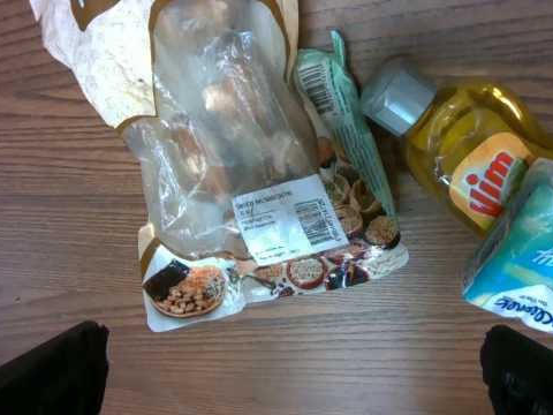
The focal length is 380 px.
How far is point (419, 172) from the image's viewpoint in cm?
17.9

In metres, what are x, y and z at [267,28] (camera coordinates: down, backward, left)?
(-0.075, -0.156, 0.003)

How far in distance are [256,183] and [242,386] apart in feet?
0.76

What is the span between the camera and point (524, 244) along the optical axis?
0.14m

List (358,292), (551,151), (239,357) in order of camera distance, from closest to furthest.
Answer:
(551,151) → (358,292) → (239,357)

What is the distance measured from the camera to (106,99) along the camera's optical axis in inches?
7.47

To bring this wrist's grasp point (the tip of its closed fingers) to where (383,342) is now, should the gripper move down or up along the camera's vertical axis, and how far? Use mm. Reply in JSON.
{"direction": "down", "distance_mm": 66}

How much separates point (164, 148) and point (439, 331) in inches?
8.54

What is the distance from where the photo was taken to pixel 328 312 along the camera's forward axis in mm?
272

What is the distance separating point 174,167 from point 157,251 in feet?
0.17

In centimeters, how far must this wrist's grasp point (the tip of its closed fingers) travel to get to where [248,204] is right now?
9.6

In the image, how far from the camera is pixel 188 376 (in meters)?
0.34

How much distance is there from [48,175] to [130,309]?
0.405 ft

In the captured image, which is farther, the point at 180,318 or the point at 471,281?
the point at 180,318

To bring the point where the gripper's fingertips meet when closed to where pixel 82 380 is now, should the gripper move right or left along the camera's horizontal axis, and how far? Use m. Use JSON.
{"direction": "left", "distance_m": 0.051}

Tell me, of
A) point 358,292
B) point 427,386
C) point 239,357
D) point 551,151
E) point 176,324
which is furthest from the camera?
point 239,357

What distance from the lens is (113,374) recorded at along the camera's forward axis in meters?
0.37

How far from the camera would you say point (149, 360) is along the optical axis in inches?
13.64

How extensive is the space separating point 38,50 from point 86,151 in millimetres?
66

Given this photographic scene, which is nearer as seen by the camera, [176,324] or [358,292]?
[176,324]

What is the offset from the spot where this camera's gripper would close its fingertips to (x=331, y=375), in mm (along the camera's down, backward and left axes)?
(101, -205, -38)

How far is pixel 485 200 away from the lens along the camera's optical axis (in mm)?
165

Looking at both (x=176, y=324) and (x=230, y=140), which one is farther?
(x=176, y=324)

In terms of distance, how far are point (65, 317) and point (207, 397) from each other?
0.484 ft

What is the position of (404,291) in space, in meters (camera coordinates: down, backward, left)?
(0.057, -0.248, -0.088)

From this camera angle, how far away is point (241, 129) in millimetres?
172

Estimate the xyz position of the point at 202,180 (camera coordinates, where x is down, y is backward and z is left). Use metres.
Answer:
(-0.014, -0.191, 0.037)
